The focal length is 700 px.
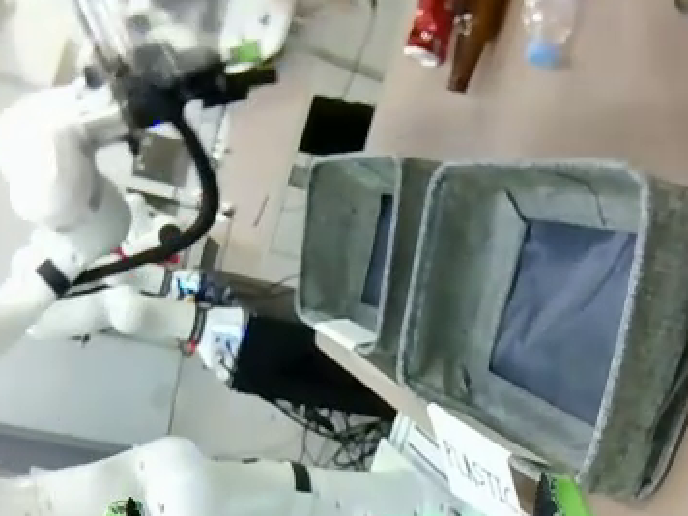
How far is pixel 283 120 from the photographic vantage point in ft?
7.318

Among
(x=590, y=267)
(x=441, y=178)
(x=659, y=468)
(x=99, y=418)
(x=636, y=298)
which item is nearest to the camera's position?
(x=636, y=298)

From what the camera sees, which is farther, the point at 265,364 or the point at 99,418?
the point at 99,418

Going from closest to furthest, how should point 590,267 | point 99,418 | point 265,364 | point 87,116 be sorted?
point 590,267
point 87,116
point 265,364
point 99,418

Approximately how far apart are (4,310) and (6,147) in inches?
7.43

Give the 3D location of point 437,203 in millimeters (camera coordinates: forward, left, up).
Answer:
(664, -89, 52)

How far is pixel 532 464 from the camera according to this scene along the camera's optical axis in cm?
48.2

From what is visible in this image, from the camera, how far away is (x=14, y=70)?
5220 millimetres

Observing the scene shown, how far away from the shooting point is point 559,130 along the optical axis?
67.6 cm

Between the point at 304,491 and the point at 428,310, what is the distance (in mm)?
394

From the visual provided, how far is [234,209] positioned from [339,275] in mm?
1424

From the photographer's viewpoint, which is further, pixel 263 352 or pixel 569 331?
pixel 263 352

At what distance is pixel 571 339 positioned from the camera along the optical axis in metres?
0.581

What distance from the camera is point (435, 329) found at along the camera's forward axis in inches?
26.89

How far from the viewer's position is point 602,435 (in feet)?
1.370

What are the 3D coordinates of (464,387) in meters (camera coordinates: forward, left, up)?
(0.669, -0.118, -0.124)

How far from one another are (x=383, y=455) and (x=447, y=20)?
66.2 cm

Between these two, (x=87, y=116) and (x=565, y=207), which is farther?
(x=87, y=116)

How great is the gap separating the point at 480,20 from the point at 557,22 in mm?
120

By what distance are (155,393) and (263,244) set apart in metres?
3.992

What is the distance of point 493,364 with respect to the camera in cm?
66.7

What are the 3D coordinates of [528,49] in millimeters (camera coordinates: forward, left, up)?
(699, -191, 220)

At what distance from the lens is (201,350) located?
2.054 metres
